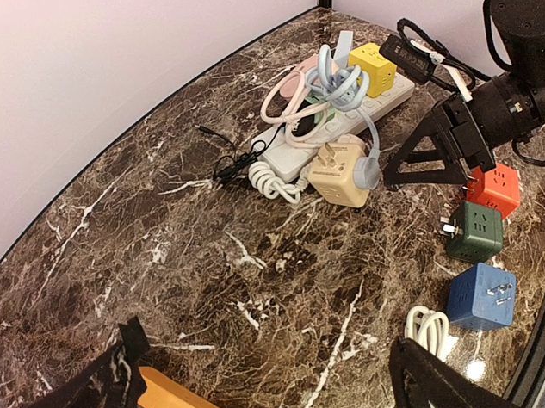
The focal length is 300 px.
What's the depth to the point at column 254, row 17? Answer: about 601 mm
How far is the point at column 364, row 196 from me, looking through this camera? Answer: about 337 mm
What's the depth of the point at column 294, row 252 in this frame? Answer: about 349 mm
